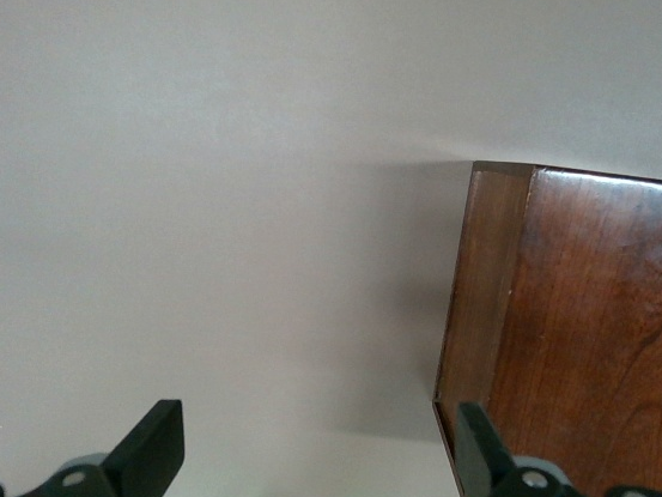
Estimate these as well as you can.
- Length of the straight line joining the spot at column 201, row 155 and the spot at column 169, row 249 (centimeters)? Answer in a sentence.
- The distance of the spot at column 201, row 155 from the spot at column 169, row 249 is about 13.6 cm.
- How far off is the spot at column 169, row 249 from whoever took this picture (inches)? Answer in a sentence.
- The camera sees the spot at column 169, row 249 at a depth of 25.2 in.
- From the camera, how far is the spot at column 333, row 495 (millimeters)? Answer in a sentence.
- Measured from the camera, the spot at column 333, row 495 is 700 mm away.
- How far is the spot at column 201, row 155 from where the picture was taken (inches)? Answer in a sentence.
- The distance from the camera to the spot at column 201, row 155 is 24.1 in.
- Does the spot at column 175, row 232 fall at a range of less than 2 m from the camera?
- yes
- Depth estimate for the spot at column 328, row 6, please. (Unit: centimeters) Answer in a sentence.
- The spot at column 328, row 6 is at a depth of 56.8 cm.
